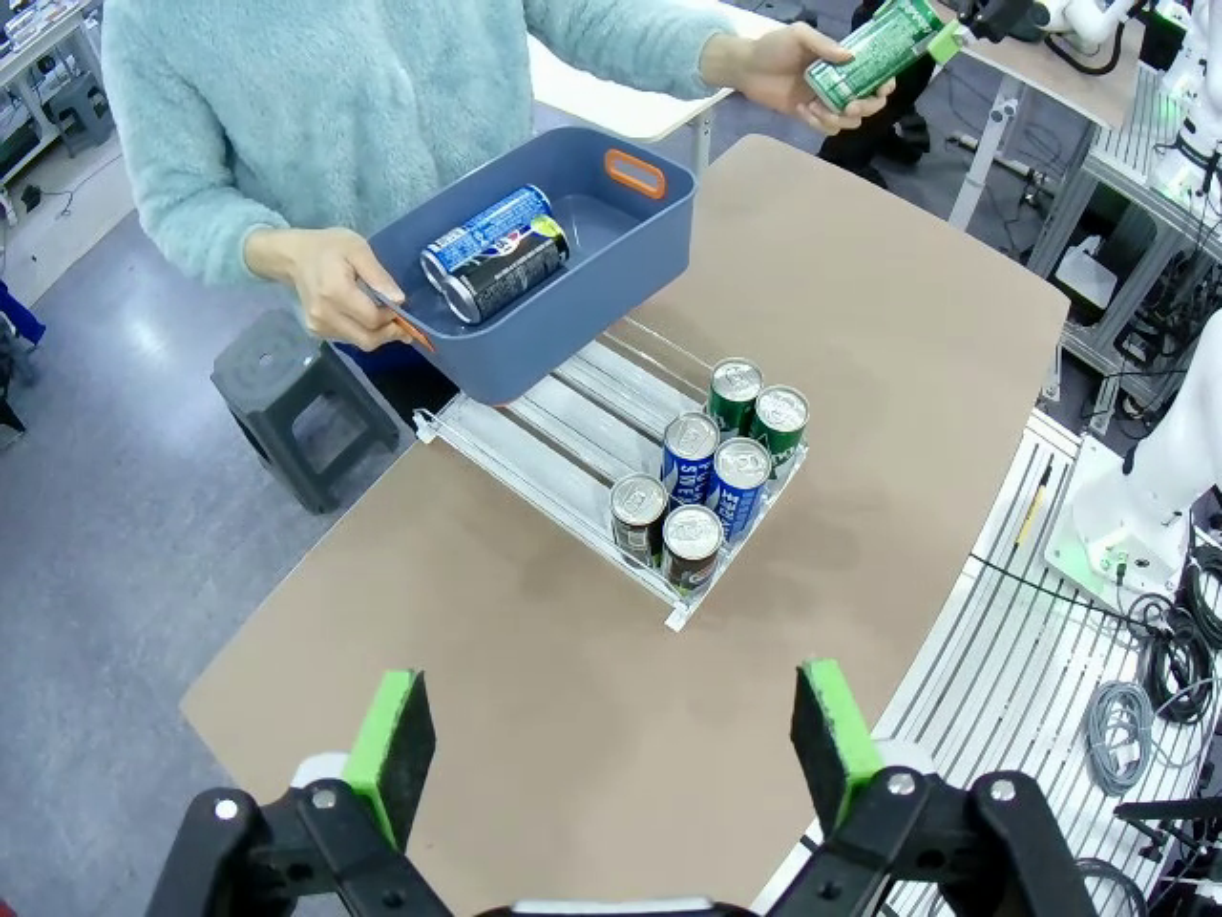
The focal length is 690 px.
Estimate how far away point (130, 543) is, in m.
1.715
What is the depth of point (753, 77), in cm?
57.6
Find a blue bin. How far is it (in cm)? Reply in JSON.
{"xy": [621, 199], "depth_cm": 68.4}
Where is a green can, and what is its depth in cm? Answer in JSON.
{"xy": [783, 411], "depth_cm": 62.3}
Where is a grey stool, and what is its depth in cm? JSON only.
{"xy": [273, 371], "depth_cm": 145.9}
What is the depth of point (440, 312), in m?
0.628
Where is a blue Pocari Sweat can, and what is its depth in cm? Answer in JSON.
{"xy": [694, 438], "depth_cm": 61.7}
